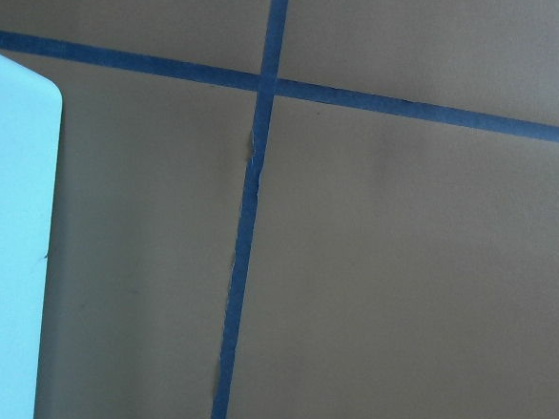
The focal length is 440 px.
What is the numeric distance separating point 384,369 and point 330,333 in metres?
0.048

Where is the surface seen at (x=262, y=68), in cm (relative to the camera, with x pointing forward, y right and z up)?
(26.5, -1.0, 8.5)

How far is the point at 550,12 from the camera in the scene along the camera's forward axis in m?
0.275

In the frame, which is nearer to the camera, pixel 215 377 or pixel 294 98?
pixel 294 98

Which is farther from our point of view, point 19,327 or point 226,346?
point 226,346

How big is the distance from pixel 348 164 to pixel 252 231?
7.4 centimetres

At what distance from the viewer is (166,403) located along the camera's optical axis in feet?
0.962

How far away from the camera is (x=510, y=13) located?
0.896 ft

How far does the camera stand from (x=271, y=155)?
0.897 ft

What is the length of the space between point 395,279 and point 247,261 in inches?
3.92

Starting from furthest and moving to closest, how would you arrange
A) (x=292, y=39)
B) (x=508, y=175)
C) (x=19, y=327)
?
(x=508, y=175)
(x=292, y=39)
(x=19, y=327)

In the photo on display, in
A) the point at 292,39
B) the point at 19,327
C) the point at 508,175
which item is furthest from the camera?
the point at 508,175

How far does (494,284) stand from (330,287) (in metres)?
0.115

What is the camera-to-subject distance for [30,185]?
0.224 m

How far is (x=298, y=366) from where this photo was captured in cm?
29.8

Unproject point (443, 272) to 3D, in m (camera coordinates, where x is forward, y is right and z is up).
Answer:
(0.297, 0.111, -0.043)

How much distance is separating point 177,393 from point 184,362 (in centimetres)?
2.2

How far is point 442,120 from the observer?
28.0 cm

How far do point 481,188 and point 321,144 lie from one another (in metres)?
0.112

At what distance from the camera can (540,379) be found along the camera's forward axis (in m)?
0.318

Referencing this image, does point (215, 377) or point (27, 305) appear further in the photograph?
point (215, 377)

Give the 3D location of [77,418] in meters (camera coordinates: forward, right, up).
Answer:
(0.289, -0.130, -0.135)

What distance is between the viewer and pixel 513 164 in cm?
28.9
